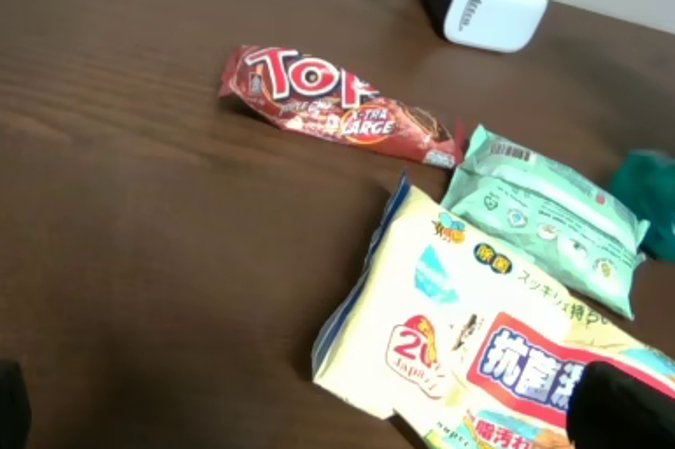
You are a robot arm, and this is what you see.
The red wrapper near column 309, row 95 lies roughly 25 cm from the fingertips.
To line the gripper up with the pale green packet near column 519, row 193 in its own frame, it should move 13 cm to the right and 7 cm down.
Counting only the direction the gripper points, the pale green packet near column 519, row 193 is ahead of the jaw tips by 22 cm.
